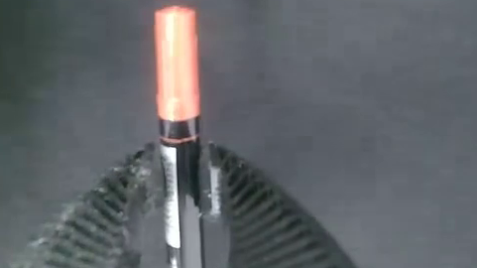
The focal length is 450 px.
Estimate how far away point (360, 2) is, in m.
0.14
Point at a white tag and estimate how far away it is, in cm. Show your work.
Location: (170, 154)
Edges: (168, 147), (173, 248)
Size in pixels = sqrt((173 - 168)^2 + (248 - 147)^2) = 101 px
Actual size: about 2.9 cm
Depth = focal length * actual size / size in pixels = 450 * 2.9 / 101 = 12.9 cm
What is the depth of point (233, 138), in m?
0.15
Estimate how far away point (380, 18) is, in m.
0.14
